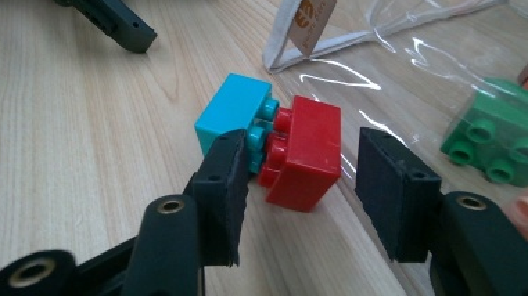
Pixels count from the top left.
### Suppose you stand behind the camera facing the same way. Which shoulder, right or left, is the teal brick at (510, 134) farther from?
Left.

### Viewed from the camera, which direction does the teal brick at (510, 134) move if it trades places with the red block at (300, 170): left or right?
Left.

